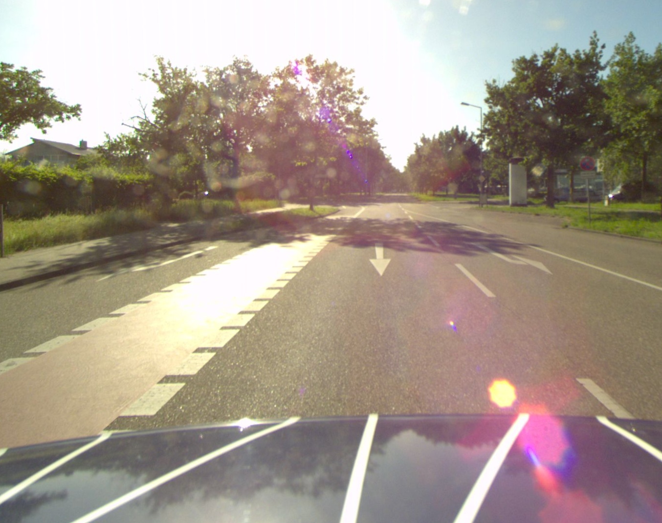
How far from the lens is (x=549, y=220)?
75.4 feet

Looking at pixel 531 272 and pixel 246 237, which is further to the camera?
pixel 246 237

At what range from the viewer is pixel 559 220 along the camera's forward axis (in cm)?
2275

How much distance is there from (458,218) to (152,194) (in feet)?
63.1

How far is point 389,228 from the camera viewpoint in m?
19.3

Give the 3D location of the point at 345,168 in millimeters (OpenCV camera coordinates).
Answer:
(2922, -16313, 75846)

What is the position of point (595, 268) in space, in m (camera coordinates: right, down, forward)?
(5.84, 0.15, 9.33)

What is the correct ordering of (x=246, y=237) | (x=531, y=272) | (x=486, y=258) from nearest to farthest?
1. (x=531, y=272)
2. (x=486, y=258)
3. (x=246, y=237)

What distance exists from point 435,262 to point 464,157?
2076 inches

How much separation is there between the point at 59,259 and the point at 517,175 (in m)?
32.3

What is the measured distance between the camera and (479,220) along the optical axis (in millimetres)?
23975

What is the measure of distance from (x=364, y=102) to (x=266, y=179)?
99.3ft

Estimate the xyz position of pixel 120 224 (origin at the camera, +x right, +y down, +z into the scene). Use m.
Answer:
(-7.71, -1.50, 17.47)

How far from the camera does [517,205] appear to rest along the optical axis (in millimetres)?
34910

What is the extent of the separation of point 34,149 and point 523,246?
73006 millimetres

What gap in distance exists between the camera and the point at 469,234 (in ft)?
53.6

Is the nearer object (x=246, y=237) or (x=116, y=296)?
(x=116, y=296)

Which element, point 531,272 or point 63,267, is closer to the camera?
point 531,272

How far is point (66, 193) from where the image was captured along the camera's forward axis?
68.5 ft

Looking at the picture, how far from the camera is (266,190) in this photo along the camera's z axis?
57.4m

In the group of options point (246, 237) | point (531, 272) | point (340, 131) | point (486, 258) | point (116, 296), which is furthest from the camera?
point (340, 131)

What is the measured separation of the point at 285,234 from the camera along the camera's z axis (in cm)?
1806

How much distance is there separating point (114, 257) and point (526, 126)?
72.8ft
